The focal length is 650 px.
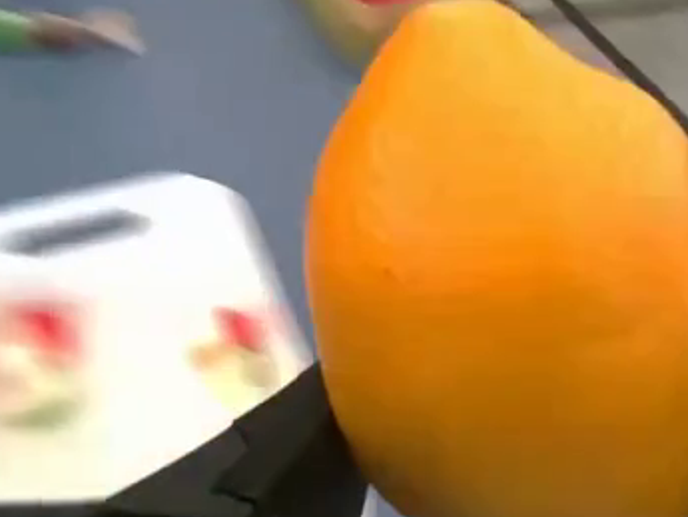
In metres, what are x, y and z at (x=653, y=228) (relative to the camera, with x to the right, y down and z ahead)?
(0.033, -0.003, 0.064)

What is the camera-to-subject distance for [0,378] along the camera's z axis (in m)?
0.333

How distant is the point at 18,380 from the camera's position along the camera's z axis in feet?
1.077

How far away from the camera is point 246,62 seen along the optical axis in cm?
52.3

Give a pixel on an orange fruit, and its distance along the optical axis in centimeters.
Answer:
[529,288], 6.4 centimeters

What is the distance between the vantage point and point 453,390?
69mm

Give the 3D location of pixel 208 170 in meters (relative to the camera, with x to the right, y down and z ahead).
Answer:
(-0.086, -0.058, 0.449)

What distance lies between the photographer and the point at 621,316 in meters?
0.064

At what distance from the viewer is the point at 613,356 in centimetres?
6.4

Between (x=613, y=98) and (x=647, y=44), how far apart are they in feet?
8.115

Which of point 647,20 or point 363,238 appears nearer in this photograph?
point 363,238

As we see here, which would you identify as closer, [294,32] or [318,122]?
[318,122]

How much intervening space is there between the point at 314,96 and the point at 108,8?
7.27 inches

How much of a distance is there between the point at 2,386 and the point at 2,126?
20.5cm

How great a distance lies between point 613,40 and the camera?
2176 millimetres

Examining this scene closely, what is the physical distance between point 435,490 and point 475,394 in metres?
0.014

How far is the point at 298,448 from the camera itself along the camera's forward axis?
6.9 cm

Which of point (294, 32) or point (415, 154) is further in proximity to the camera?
point (294, 32)
